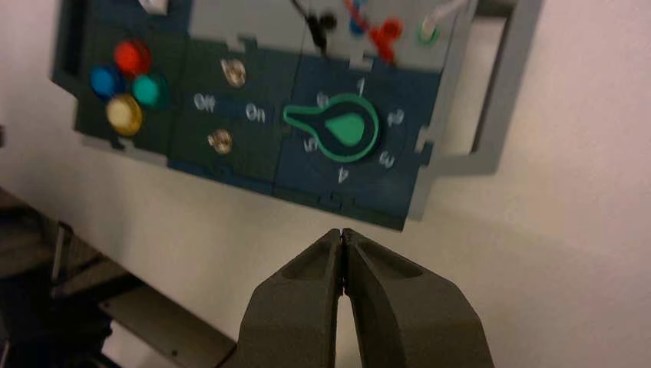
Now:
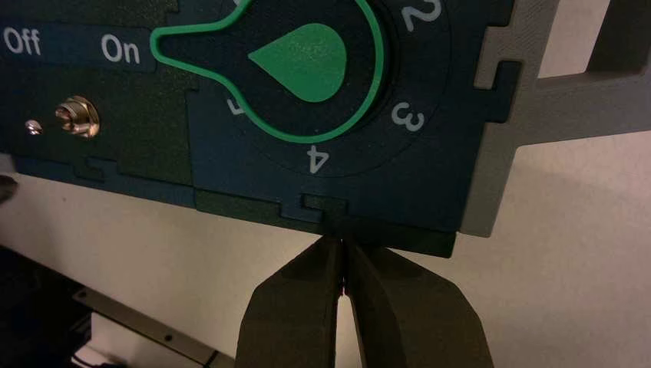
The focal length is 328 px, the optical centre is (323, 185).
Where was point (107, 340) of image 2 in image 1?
[116, 351]
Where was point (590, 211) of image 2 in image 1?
[501, 229]
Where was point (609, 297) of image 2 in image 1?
[518, 291]
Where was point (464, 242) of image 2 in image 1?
[425, 248]
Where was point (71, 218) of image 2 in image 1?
[145, 218]
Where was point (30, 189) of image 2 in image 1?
[121, 195]
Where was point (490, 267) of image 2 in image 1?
[442, 267]
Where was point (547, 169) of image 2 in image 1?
[474, 201]
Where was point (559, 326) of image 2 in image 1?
[489, 314]
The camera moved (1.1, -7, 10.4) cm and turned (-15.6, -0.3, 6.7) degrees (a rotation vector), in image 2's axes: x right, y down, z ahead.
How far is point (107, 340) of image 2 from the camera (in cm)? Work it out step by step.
Same point in image 1: (116, 351)
Lens distortion: small
Without the rotation = (116, 351) rotated by (15.6, 0.3, -6.7) degrees = (152, 270)
Shift in y = 270 - 340 = -70 px
Pixels from centre = 270 - 185 = 85 px
Depth = (focal length × move down - pixels from centre × move ahead) / shift = (328 × (-7) - 85 × 10.4) / (-70) = (-2296 - 884) / (-70) = -3180 / (-70) = 45.4 cm
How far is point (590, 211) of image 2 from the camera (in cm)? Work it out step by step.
Same point in image 1: (501, 229)
Lens distortion: small
Without the rotation = (501, 229) rotated by (15.6, 0.3, -6.7) degrees = (504, 118)
Shift in y = 118 - 211 = -93 px
Pixels from centre = 118 - 185 = -67 px
Depth = (focal length × move down - pixels from centre × move ahead) / shift = (328 × (-7) - (-67) × 10.4) / (-93) = (-2296 - (-696.8)) / (-93) = -1599.2 / (-93) = 17.2 cm
